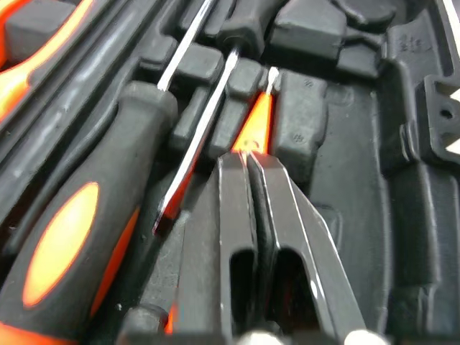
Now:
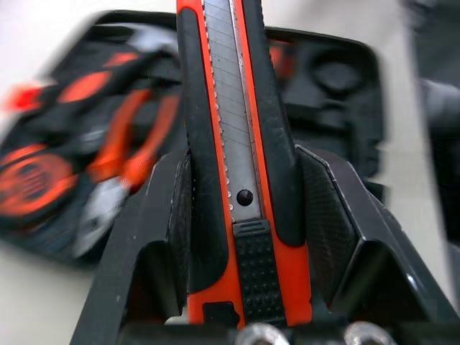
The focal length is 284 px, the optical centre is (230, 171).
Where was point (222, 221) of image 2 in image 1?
moved
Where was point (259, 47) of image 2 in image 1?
moved
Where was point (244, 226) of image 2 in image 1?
moved
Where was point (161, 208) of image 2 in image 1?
on the gripper
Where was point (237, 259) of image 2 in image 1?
moved
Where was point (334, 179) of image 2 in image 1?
on the gripper
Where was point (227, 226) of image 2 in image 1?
moved
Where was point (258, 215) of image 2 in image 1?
moved
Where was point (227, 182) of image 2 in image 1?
moved
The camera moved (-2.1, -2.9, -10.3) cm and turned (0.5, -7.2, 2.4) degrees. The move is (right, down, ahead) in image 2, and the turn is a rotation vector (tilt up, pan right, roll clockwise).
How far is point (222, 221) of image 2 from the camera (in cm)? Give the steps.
Same point in image 1: it moved, so can't triangulate
Depth ≈ 8.1 cm
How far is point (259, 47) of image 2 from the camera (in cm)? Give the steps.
Same point in image 1: it moved, so can't triangulate
Depth ≈ 9.8 cm
